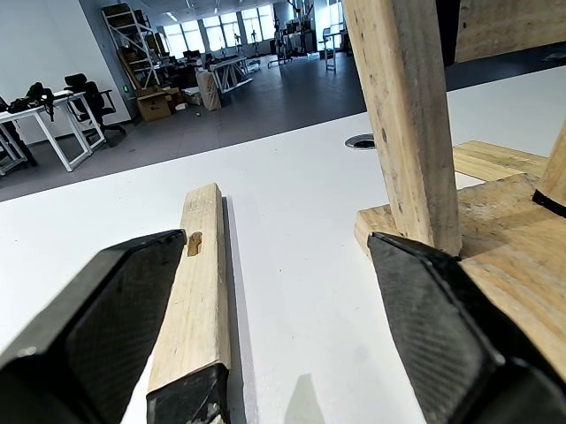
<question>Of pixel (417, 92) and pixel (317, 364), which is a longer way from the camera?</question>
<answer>pixel (317, 364)</answer>
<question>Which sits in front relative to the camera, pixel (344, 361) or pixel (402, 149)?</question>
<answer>pixel (402, 149)</answer>
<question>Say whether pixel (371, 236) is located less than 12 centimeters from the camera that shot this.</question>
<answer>Yes</answer>
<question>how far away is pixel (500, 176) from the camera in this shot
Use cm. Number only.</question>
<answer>21.2</answer>
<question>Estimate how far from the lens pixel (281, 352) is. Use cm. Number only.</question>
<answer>14.8</answer>
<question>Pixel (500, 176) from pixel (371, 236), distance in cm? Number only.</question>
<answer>18.9</answer>
